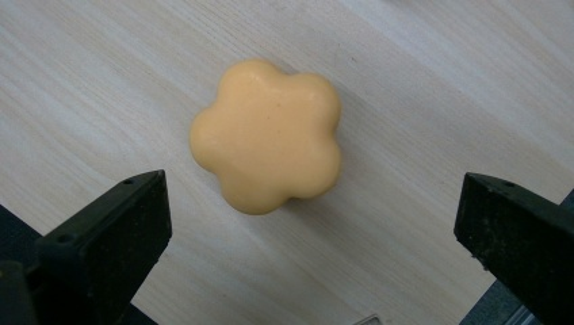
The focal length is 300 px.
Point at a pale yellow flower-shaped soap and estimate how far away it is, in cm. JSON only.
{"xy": [264, 144], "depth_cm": 11.5}
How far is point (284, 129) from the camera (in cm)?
11.4
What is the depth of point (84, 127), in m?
0.158
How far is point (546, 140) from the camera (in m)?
0.142
